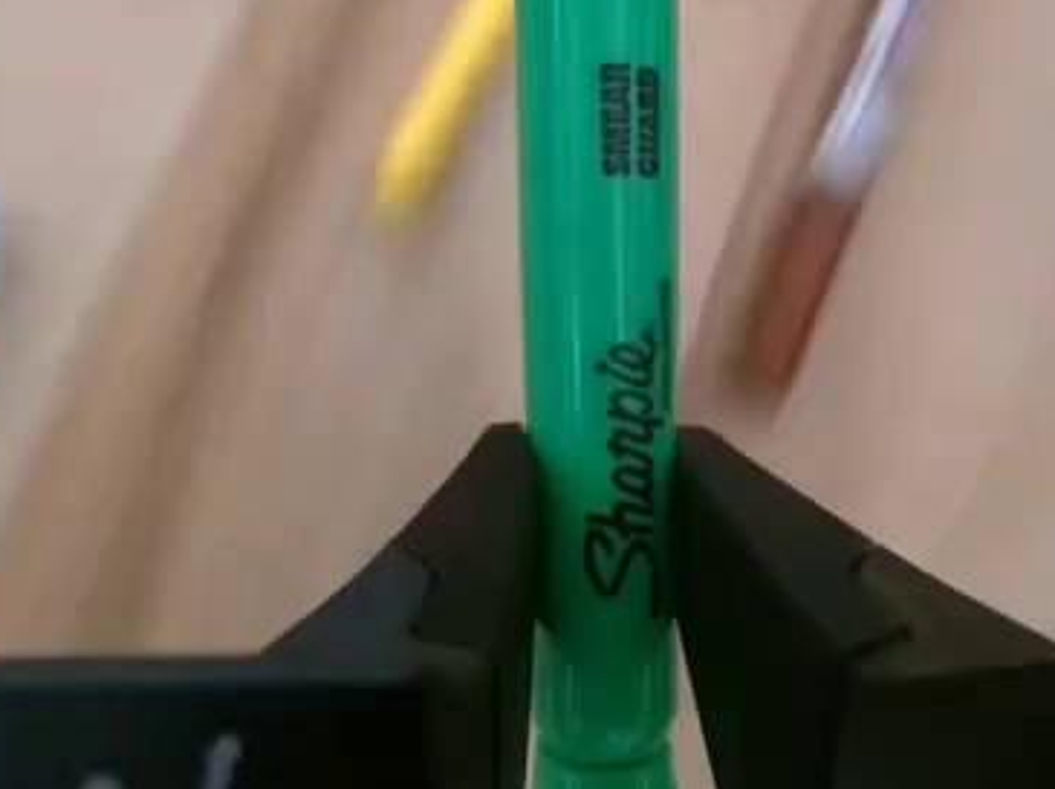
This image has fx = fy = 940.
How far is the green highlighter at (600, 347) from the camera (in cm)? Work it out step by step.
Real size ≈ 1.6 cm
Edge pixels: (524, 349), (674, 347)
Size in pixels = √((674 - 524)² + (349 - 347)²) = 150 px
Distance from the camera = focal length · real size / size in pixels = 940 · 1.6 / 150 = 10.0 cm
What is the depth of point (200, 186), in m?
0.15
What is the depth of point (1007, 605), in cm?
18.0
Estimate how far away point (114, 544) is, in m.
0.14
